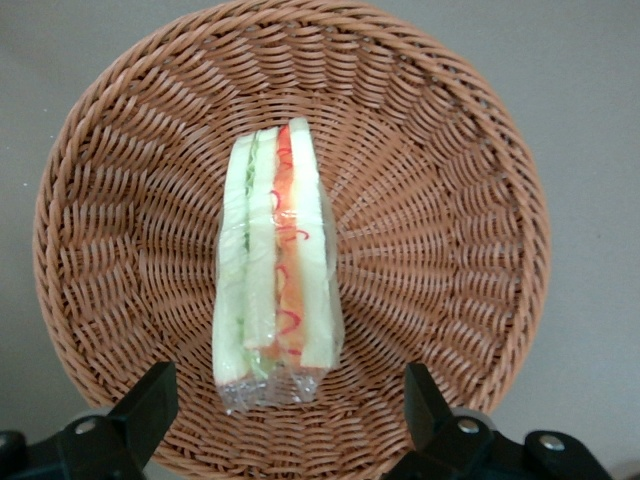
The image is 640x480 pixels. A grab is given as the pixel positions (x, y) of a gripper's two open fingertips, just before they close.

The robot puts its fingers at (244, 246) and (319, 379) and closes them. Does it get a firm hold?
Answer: No

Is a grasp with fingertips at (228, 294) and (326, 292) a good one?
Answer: No

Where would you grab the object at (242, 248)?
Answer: [[180, 292], [371, 250]]

